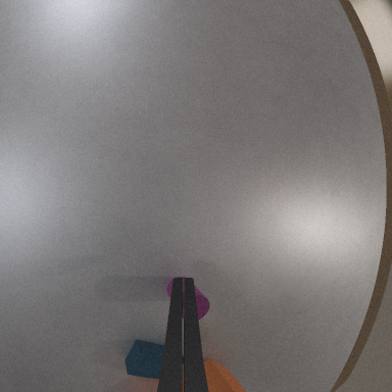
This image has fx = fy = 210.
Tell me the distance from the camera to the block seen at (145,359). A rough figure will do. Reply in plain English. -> Depth: 143 millimeters.
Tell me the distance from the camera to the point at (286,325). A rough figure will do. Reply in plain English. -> Depth: 236 millimeters.
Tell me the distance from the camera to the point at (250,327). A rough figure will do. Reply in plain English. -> Depth: 210 millimeters.
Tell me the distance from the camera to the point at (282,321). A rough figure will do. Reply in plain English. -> Depth: 232 millimeters.
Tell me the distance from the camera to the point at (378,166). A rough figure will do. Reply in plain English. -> Depth: 339 millimeters.
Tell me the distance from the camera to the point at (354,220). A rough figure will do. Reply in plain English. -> Depth: 291 millimeters.
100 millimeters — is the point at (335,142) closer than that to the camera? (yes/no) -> no
